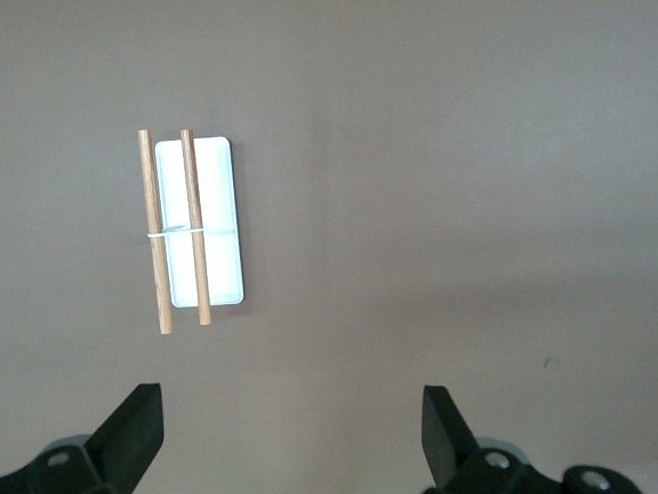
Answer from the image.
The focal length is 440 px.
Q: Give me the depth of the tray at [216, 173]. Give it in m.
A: 0.628 metres
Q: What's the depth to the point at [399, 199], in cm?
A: 63.9 centimetres
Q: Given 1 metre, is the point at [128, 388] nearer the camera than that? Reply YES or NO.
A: YES
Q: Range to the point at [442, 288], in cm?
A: 65.5 centimetres
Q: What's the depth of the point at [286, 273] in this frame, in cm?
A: 65.0 centimetres
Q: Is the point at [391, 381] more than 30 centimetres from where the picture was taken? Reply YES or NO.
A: YES
